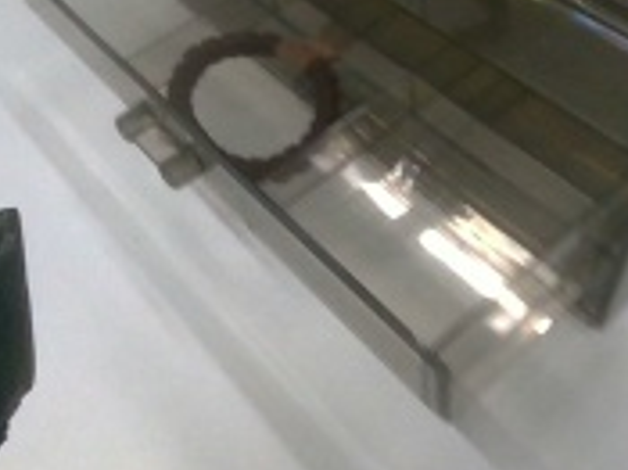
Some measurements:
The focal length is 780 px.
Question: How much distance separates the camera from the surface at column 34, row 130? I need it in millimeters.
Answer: approximately 309 millimeters

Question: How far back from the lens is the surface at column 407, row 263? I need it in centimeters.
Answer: approximately 25.9 centimeters

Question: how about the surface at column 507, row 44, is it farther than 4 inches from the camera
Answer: yep

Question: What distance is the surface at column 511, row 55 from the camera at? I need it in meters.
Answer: approximately 0.202 meters

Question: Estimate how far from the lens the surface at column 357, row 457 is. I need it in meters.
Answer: approximately 0.222 meters

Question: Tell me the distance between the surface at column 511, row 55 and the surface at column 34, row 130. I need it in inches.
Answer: approximately 7.7 inches

